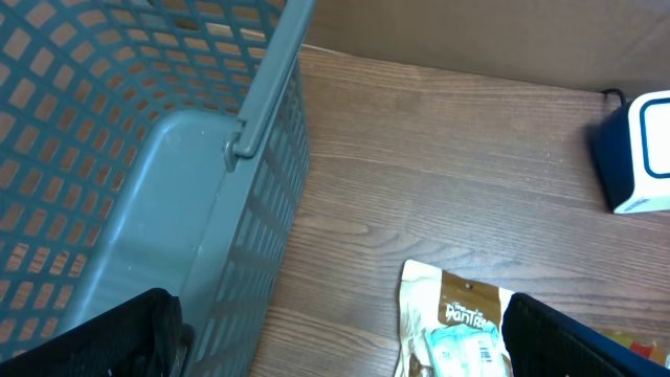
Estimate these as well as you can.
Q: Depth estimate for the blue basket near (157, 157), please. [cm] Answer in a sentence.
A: The depth of the blue basket near (157, 157) is 46.9 centimetres.
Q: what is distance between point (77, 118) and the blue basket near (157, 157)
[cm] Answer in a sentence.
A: A string stretched from point (77, 118) to the blue basket near (157, 157) would measure 13.2 centimetres.
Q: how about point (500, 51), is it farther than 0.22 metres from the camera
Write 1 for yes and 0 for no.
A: 1
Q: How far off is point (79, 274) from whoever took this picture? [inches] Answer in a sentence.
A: The camera is separated from point (79, 274) by 15.6 inches.
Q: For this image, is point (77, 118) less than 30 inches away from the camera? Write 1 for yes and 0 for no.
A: 1
